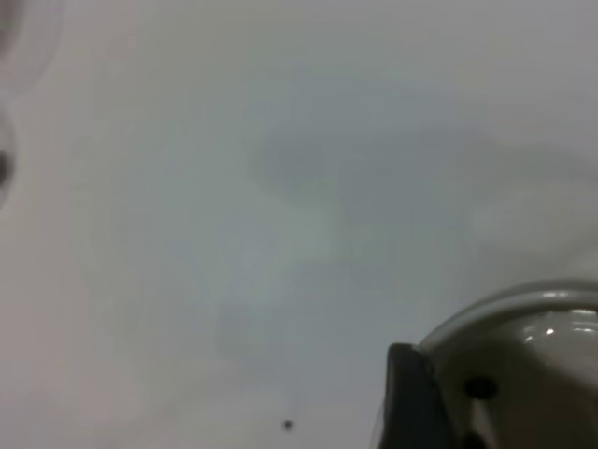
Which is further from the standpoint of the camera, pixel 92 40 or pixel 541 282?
pixel 92 40

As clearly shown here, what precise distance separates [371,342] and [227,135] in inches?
4.62

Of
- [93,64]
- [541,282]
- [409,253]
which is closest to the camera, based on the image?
[541,282]

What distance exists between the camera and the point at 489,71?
0.21 metres

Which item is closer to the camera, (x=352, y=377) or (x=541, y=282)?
(x=541, y=282)

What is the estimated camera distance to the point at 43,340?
307 mm

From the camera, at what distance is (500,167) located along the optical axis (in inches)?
8.19

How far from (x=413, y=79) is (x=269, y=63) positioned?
0.07 m

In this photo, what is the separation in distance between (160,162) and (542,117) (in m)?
0.18

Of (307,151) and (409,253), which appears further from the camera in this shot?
(307,151)

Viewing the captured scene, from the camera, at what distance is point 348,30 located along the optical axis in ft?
0.81

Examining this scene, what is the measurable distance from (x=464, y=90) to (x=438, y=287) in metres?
0.08

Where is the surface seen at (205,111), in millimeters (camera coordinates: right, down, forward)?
(-43, -57, 277)

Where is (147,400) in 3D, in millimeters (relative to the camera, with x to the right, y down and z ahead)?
(-69, 81, 269)

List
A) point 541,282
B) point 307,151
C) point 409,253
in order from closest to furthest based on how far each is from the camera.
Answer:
point 541,282 → point 409,253 → point 307,151

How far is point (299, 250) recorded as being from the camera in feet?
0.79

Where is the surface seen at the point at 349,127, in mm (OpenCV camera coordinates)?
(23, -43, 238)

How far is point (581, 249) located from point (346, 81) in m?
0.11

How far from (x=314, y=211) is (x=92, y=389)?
14.6cm

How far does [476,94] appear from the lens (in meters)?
0.22

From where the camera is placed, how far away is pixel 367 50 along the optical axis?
24.0 centimetres

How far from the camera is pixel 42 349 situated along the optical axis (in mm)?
306

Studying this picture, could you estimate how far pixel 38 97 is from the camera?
1.116 ft
